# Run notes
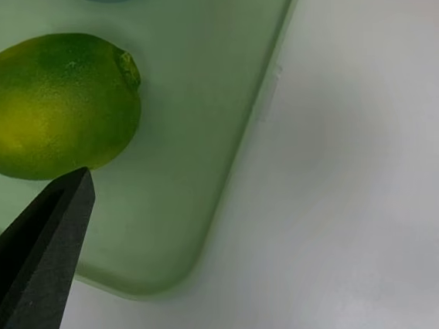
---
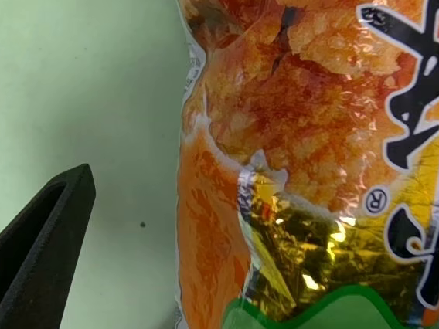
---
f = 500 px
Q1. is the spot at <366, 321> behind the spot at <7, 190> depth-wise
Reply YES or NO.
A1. NO

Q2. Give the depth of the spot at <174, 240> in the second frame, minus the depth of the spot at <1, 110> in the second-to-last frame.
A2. -7.6 centimeters

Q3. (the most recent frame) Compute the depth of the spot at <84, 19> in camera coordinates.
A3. 14.6 centimeters

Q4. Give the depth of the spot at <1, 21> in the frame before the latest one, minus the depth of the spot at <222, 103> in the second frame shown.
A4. 20.2 centimeters

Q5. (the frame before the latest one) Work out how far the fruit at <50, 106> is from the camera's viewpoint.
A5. 22.1 centimeters

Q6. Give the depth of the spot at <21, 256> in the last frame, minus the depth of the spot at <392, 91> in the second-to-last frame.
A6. -17.5 centimeters

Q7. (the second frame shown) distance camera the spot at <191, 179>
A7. 10.2 centimeters

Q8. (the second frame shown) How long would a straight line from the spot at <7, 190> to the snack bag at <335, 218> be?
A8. 10.6 centimeters

